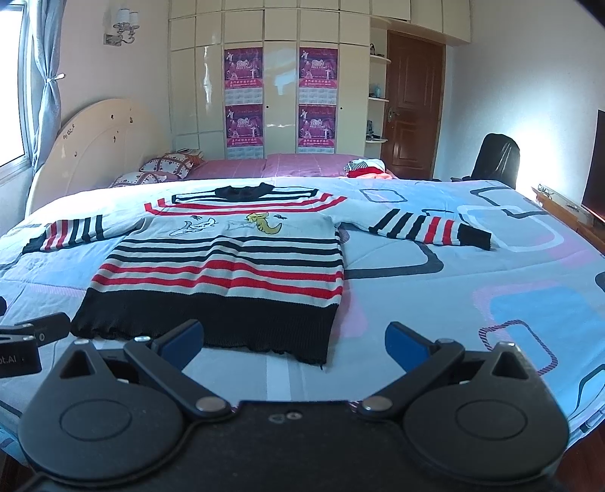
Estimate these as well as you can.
Does the gap between the lens and point x=378, y=238 exceed 35 centimeters?
Yes.
Does the gap between the lens and point x=221, y=301 exceed 73 centimeters?
No.
Does the gap between the lens and point x=399, y=128 exceed 500 centimeters?
No.
